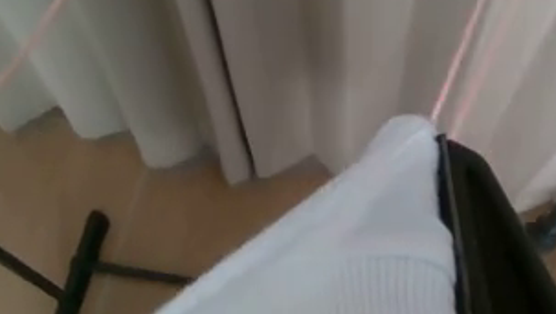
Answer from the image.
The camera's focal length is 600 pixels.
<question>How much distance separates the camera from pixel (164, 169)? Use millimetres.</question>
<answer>Pixel (164, 169) has a depth from the camera of 1464 mm.</answer>
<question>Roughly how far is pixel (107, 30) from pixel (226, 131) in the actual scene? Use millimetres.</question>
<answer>Going straight from pixel (107, 30) to pixel (226, 131) covers 291 mm.</answer>
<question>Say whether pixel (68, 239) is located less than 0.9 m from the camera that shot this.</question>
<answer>No</answer>
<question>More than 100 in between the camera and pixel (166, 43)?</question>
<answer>No</answer>
